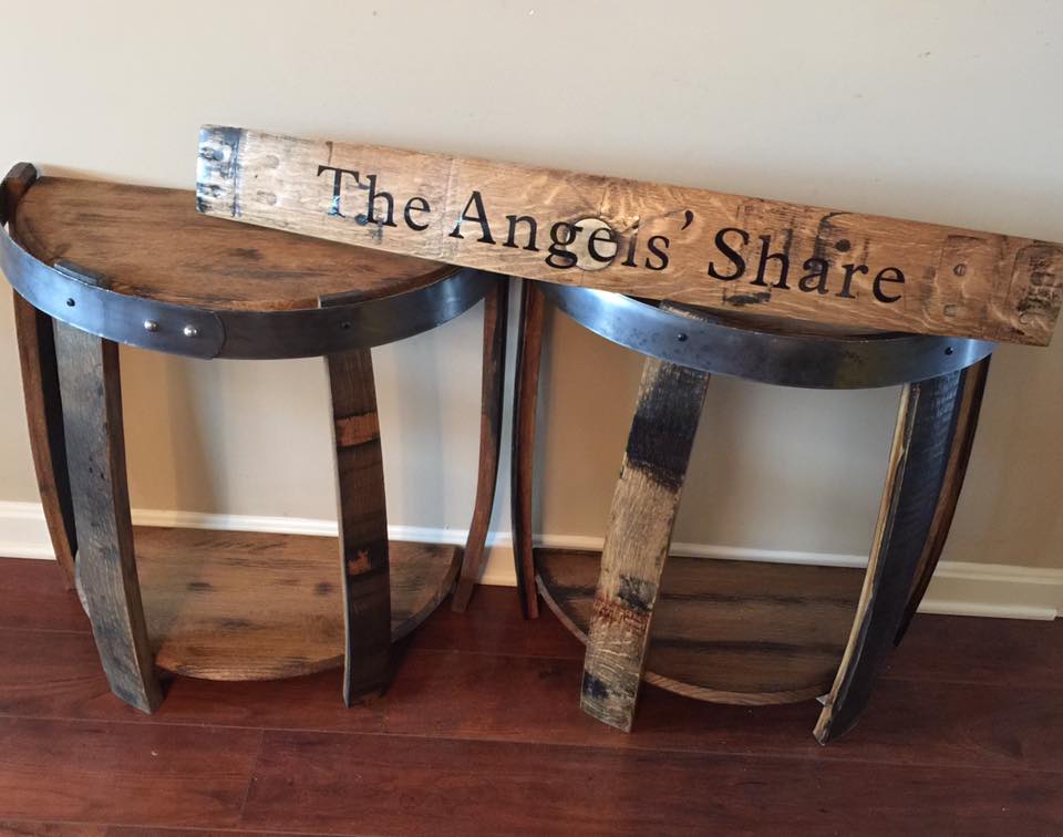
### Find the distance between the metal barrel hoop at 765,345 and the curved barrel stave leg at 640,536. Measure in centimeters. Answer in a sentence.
The estimated distance from the curved barrel stave leg at 640,536 to the metal barrel hoop at 765,345 is 28.0 centimeters.

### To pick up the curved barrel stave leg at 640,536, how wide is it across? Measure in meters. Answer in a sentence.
Width-wise, the curved barrel stave leg at 640,536 comes in at 0.071 meters.

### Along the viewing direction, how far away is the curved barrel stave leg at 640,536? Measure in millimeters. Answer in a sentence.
The curved barrel stave leg at 640,536 appears at a camera distance of 1726 millimeters.

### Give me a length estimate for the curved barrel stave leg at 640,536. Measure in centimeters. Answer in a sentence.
The true length of the curved barrel stave leg at 640,536, not its pixel size, is 46.4 centimeters.

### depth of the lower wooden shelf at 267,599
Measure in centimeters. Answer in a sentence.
The z-distance from the camera to the lower wooden shelf at 267,599 is 196.0 centimeters.

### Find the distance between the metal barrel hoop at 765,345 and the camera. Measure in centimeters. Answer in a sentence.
The z-distance from the camera to the metal barrel hoop at 765,345 is 157.1 centimeters.

